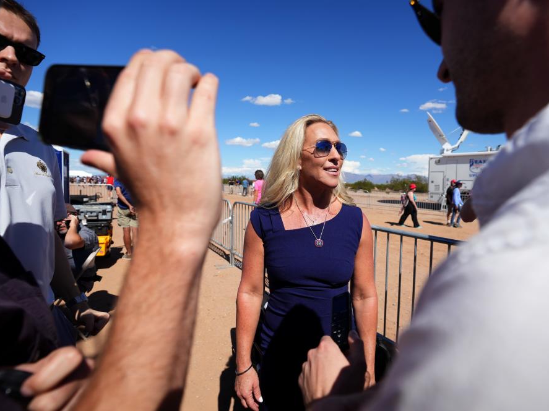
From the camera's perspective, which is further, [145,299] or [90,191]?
[90,191]

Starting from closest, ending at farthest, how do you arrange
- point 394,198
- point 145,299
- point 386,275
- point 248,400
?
point 145,299, point 248,400, point 386,275, point 394,198

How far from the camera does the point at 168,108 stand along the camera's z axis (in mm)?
678

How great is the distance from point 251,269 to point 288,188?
721 mm

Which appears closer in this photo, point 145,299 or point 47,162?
point 145,299

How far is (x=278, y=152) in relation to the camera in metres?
2.70

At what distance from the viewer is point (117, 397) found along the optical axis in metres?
0.62

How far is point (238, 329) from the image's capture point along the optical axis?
2185mm

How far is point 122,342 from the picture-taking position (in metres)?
0.66

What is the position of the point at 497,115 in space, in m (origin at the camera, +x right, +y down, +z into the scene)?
(0.66, -0.27, 0.91)

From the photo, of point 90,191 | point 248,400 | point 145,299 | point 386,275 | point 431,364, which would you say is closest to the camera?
point 431,364

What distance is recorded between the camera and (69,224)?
3.97 meters

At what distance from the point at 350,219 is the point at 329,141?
28.0 inches

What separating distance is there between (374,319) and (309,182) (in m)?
1.15

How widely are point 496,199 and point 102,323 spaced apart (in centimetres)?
284

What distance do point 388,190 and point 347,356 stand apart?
1996 inches

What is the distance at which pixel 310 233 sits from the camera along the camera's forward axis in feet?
7.16

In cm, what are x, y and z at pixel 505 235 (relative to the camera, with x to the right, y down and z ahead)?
(34, 5, 45)

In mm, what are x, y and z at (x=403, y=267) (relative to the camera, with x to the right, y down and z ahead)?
(3117, 1516, 7402)

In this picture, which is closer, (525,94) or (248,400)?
(525,94)

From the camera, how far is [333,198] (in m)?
2.59

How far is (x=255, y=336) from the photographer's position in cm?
235

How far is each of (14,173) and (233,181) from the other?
178 ft
